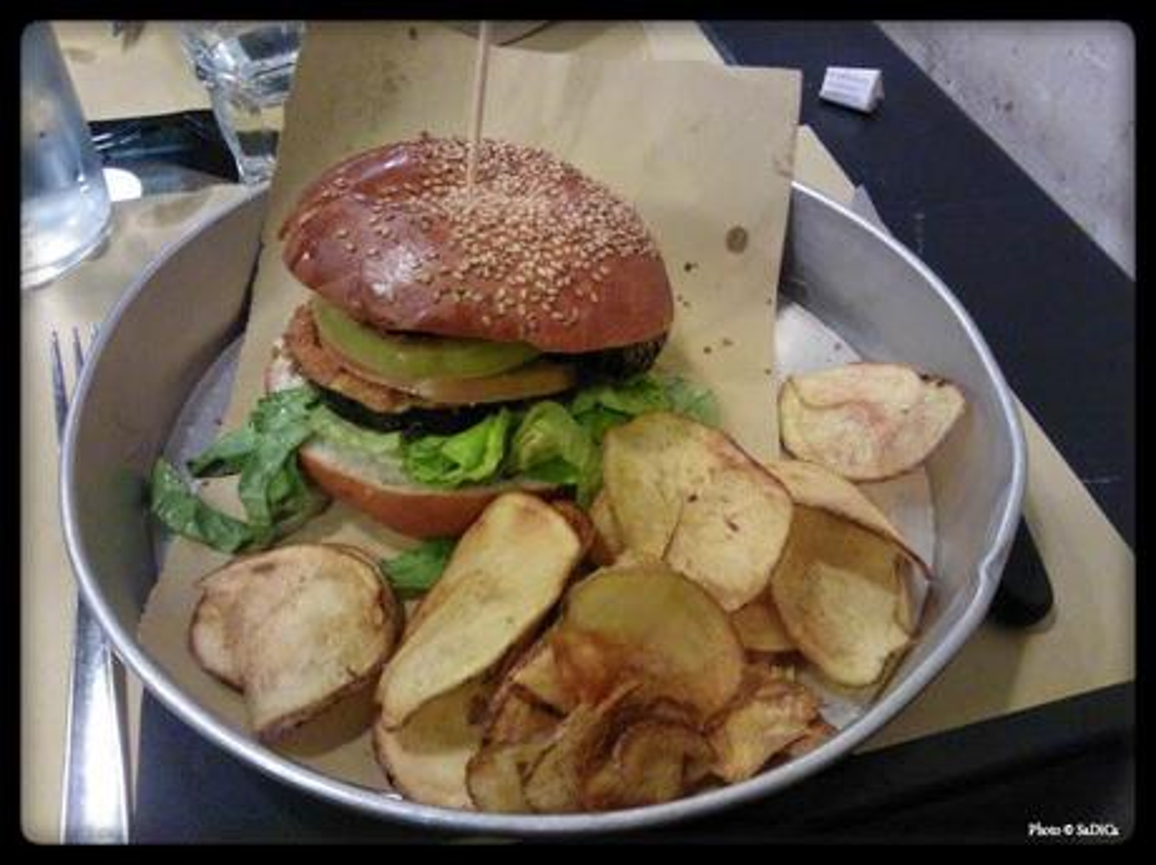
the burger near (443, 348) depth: 0.48 meters
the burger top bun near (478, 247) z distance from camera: 0.47 meters
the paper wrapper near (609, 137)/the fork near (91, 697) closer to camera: the fork
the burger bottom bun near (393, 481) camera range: 0.49 meters
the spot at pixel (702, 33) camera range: 0.73 meters
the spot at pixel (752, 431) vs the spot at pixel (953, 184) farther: the spot at pixel (953, 184)
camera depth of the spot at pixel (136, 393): 0.52 meters
